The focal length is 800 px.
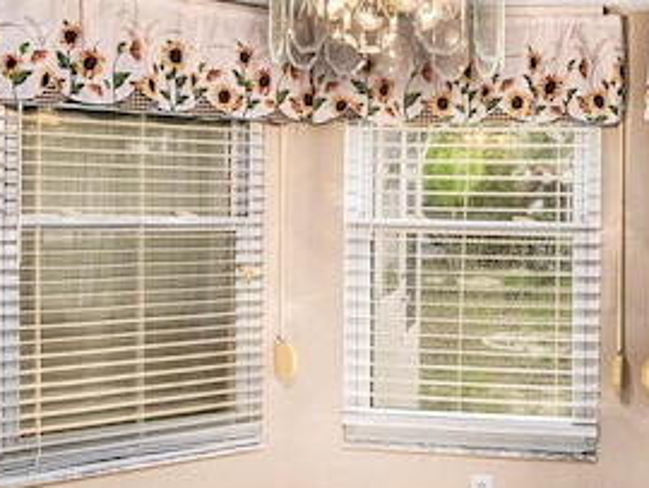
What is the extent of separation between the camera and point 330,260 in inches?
114

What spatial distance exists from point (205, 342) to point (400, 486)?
856 millimetres

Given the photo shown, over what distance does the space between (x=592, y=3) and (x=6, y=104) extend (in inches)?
73.4

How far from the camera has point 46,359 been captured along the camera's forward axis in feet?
8.85

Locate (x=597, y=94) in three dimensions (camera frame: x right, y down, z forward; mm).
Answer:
(896, -488, 2521)

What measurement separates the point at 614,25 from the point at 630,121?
0.32 meters

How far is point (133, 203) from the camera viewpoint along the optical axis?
275 cm

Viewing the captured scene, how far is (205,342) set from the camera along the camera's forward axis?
2868 mm

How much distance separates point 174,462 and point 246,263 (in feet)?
2.31

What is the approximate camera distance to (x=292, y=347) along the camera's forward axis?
9.53ft

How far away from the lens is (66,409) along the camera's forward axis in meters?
2.70

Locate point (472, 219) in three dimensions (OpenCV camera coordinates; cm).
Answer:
(53, -9, 278)

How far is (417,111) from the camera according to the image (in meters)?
2.67

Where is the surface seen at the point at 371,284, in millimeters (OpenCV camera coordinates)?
(178, 144, 2893)

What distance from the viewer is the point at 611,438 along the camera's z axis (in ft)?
8.74

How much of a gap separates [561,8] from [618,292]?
0.97m

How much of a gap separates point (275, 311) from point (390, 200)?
1.87 ft

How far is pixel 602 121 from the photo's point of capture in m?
2.53
